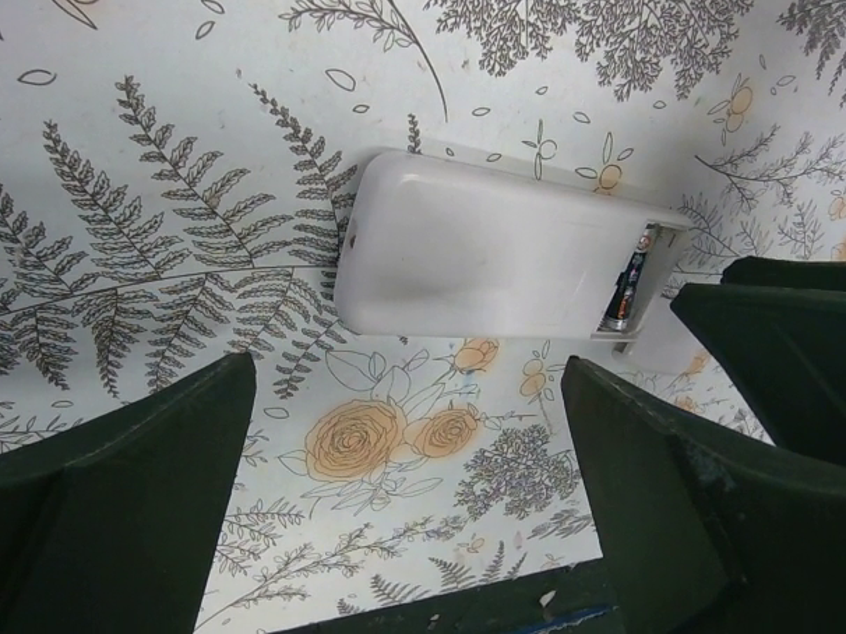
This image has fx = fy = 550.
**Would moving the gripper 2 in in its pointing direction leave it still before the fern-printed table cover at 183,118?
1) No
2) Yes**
1) No

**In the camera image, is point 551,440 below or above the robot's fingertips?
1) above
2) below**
2) below

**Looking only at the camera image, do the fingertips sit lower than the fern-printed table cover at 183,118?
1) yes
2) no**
1) yes

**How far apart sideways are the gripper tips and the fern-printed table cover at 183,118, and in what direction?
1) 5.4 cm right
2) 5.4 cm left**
2) 5.4 cm left

